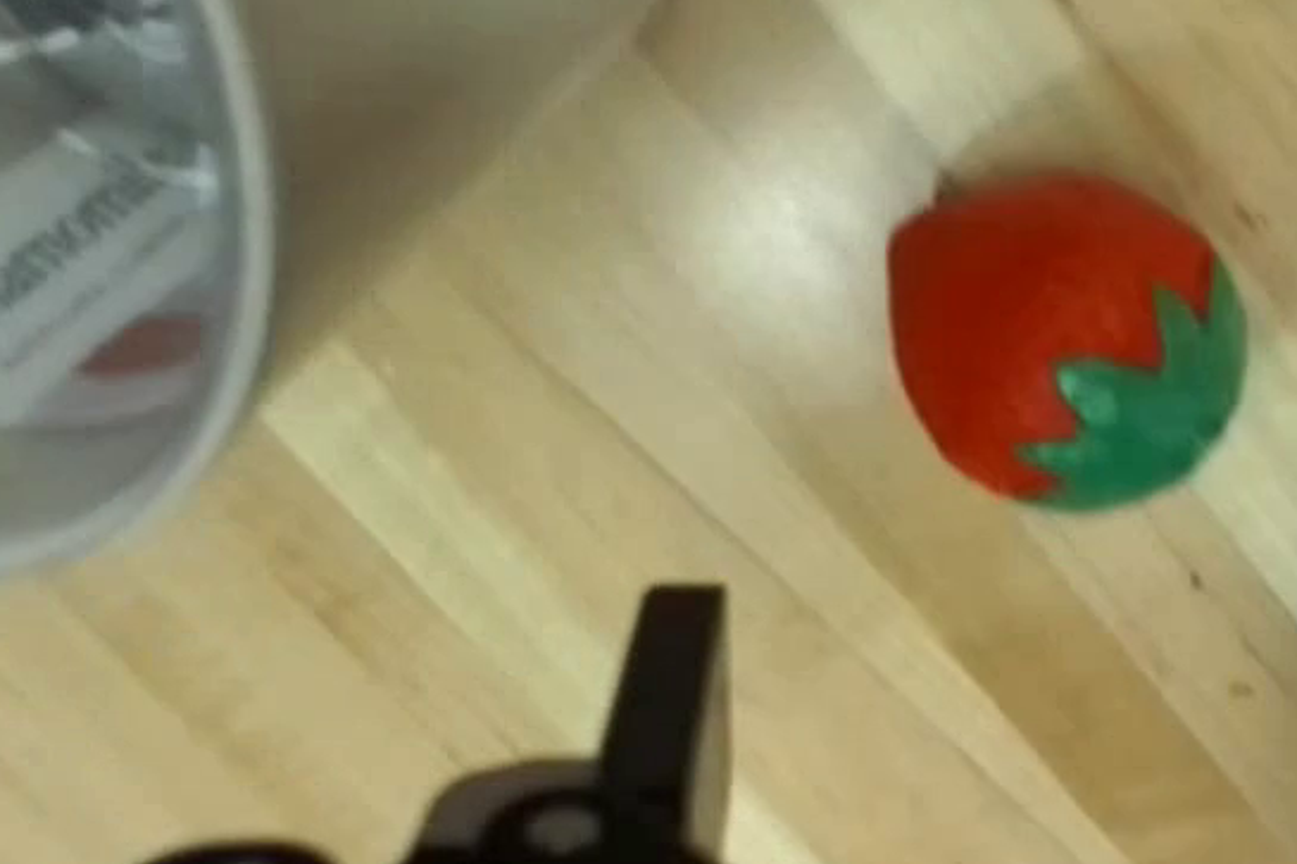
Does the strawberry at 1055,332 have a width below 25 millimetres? no
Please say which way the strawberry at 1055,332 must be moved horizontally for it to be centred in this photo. left
